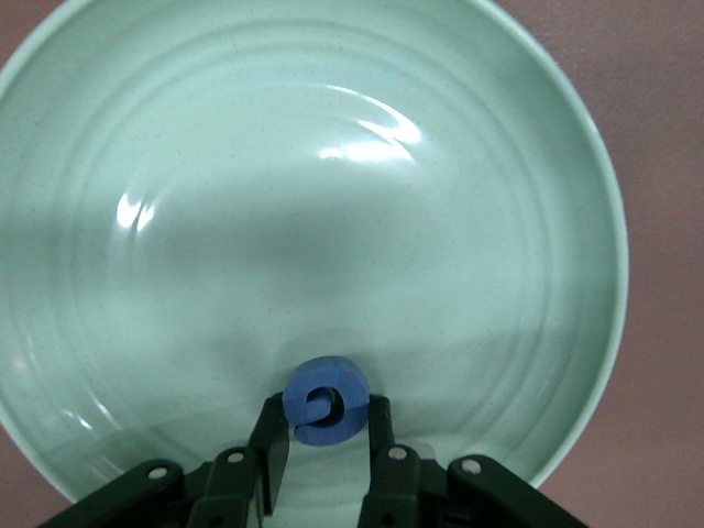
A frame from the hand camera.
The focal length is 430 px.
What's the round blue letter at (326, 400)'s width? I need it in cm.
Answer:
Looks like 3.1 cm.
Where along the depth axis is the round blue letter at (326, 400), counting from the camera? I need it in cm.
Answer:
I'd say 14.9 cm.
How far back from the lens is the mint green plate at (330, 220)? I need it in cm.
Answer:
Roughly 14.1 cm from the viewpoint.
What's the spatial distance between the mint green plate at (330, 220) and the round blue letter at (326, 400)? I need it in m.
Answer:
roughly 0.063 m
